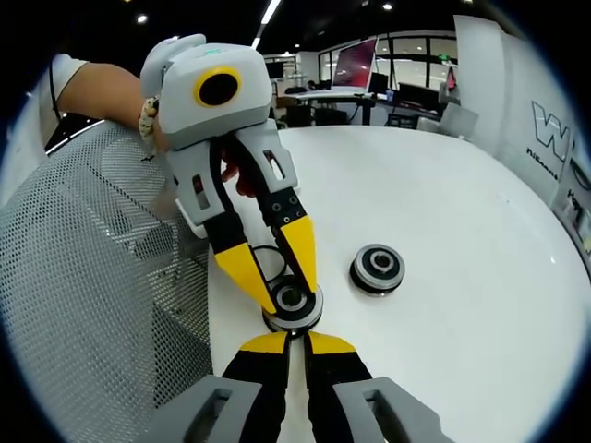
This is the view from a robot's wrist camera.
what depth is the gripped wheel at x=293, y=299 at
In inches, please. 4.8 inches
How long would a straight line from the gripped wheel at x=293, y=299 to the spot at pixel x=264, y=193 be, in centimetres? 7.2 centimetres
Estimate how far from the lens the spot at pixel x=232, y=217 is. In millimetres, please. 113 millimetres
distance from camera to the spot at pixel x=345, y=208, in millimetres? 222 millimetres
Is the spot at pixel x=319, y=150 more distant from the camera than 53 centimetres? no
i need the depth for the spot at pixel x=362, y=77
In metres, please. 0.483 metres
